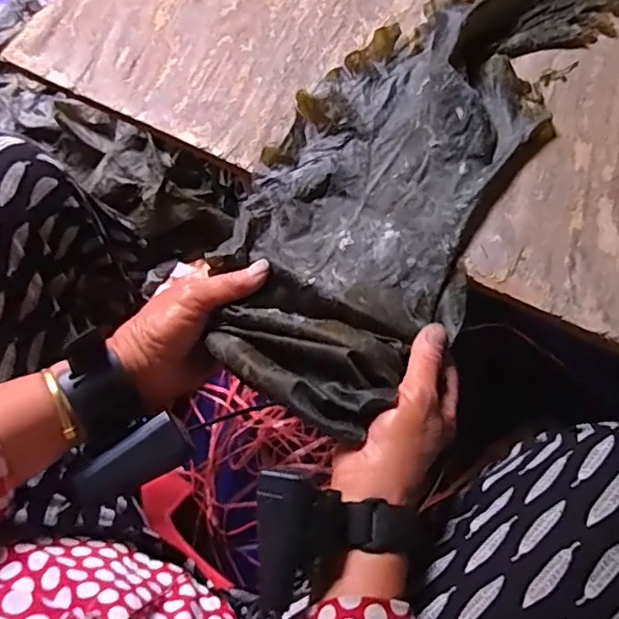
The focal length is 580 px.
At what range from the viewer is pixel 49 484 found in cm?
44.0

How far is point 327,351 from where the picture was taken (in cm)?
38.7

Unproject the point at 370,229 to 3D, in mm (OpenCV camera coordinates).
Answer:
(49, -63, 446)

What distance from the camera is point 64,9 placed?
1.787ft

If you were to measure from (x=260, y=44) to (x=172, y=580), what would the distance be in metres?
0.426

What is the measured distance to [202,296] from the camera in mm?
407

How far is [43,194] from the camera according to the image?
45.2 centimetres

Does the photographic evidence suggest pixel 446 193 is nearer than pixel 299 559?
No

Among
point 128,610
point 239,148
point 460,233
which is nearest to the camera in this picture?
point 128,610

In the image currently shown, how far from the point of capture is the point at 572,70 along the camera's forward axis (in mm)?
473

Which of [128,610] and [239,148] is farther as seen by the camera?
[239,148]

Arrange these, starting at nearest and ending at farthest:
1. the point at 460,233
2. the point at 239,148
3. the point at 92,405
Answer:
the point at 92,405 < the point at 460,233 < the point at 239,148

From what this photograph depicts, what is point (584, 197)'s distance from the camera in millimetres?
437

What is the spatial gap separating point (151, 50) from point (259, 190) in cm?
18.0

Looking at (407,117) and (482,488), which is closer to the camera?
(482,488)

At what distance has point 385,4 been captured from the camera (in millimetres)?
514

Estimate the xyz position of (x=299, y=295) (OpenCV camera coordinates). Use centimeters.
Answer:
(-0.5, -1.1, 42.6)

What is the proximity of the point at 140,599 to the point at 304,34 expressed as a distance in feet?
1.465

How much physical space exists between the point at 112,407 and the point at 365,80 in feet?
1.067

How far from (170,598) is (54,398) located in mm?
137

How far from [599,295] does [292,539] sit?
0.272 metres

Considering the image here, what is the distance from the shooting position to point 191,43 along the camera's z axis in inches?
20.53

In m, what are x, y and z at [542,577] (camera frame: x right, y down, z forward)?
(0.130, 0.146, 0.322)
